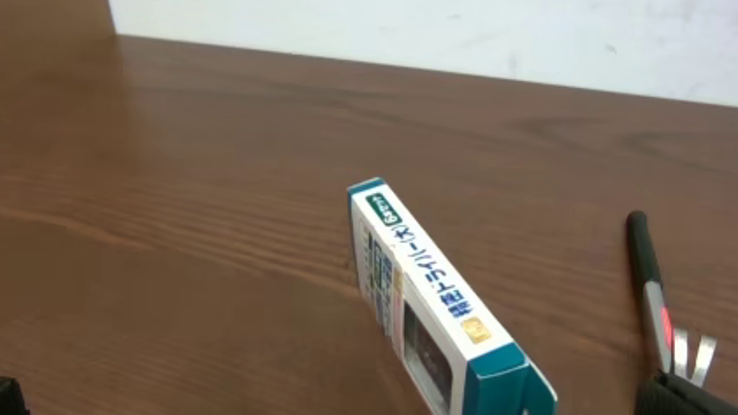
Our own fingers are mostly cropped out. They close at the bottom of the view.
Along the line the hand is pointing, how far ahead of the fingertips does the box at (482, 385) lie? 0.085 metres.
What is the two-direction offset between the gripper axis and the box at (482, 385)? The gripper should go 0.048 metres right and 0.078 metres down.
